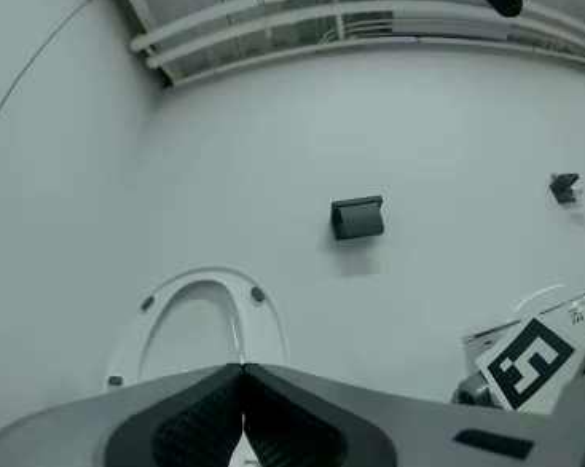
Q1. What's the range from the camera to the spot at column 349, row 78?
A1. 145.8 cm

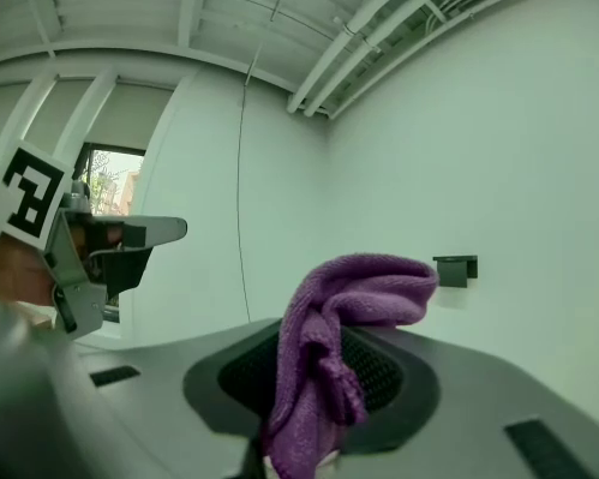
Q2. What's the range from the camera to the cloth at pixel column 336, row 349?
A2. 8.3 cm

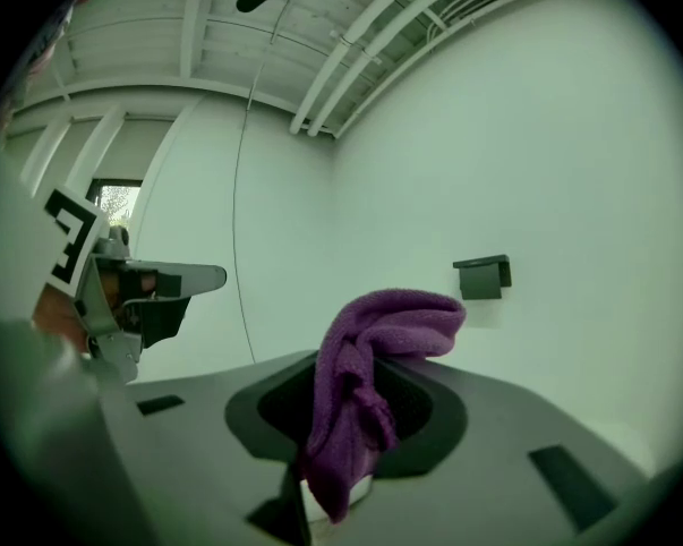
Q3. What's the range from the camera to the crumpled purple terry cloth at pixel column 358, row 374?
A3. 8.1 cm

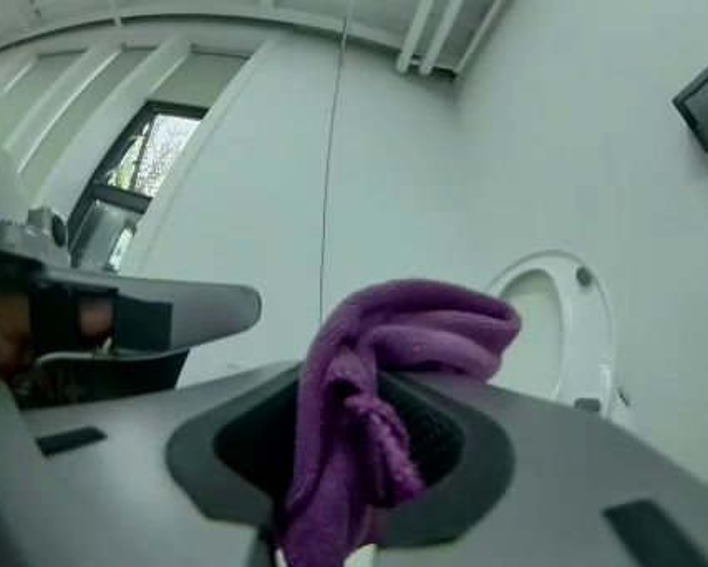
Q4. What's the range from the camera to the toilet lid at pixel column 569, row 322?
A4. 31.1 cm

